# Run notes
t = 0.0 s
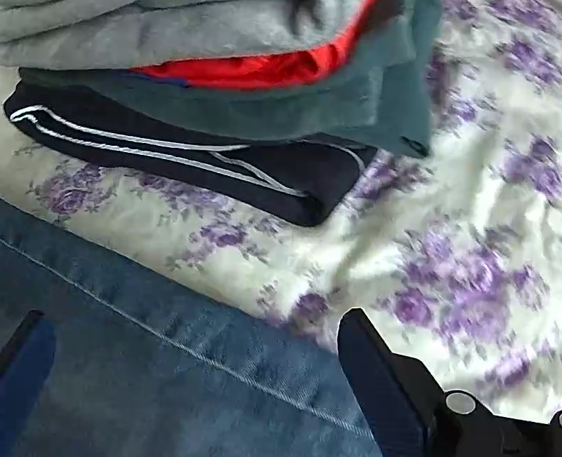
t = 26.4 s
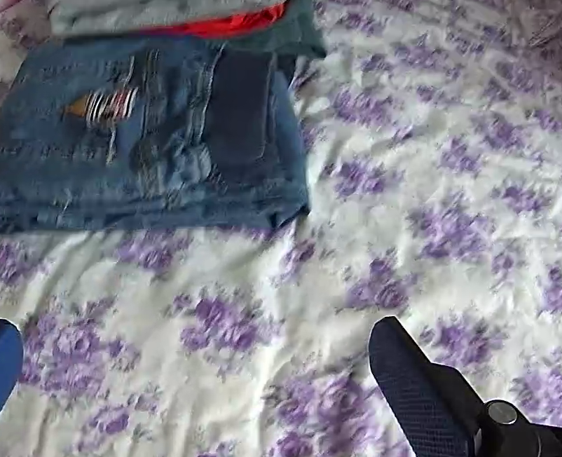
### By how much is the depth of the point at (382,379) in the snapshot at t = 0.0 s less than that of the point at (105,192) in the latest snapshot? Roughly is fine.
0.16 m

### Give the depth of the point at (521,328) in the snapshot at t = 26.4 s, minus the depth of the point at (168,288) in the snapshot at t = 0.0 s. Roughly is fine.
0.08 m

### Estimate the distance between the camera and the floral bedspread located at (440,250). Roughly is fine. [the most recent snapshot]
0.31 m

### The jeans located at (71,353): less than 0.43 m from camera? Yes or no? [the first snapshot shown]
yes

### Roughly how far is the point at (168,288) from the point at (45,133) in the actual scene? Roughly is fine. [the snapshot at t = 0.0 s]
0.16 m

